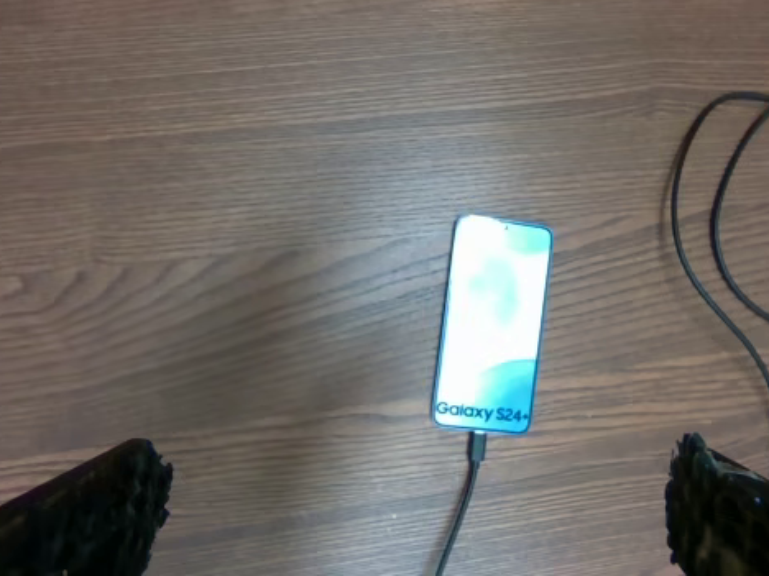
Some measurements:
Estimate the physical length of the phone located at x=500, y=248 from the picture. I need it in millimeters. Spell it out. One hundred fifty-eight millimetres.
Width across the phone located at x=500, y=248, please. I need it in millimeters. Spell it out. Seventy-four millimetres.
